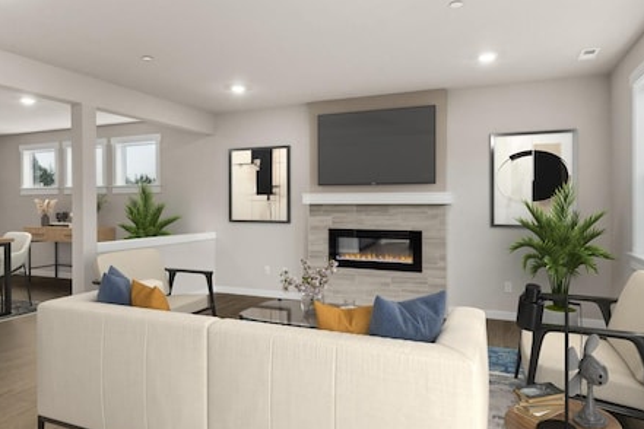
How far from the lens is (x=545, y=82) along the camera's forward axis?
4.82m

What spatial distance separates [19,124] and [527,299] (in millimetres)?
7960

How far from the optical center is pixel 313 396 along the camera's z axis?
166cm

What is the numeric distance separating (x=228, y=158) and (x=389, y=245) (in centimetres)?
262

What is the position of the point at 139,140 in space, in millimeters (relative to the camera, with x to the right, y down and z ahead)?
(-2840, -1158, 7085)

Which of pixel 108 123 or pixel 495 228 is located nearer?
pixel 495 228

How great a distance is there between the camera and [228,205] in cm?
649

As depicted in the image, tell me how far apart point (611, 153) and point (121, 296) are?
4618 mm

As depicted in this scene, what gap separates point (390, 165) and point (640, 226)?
2.54 meters

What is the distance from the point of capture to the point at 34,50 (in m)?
3.78

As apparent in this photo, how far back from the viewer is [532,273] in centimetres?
458

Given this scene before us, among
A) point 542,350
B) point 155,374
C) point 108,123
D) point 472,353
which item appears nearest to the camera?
point 472,353

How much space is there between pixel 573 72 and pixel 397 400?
13.9 feet

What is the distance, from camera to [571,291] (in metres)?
4.86

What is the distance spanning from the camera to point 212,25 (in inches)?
130

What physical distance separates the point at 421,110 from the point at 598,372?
4002 millimetres

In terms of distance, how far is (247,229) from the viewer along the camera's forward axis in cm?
638

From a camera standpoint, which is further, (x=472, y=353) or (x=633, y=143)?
(x=633, y=143)

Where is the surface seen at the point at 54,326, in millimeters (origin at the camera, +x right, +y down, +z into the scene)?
(-1256, 521, 2184)

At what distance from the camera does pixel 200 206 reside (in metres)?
6.69

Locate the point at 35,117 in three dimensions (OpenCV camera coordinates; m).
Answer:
(-4.27, -1.46, 6.78)

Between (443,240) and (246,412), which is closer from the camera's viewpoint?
(246,412)

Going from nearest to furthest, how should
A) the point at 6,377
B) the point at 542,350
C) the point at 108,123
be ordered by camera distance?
the point at 542,350 → the point at 6,377 → the point at 108,123
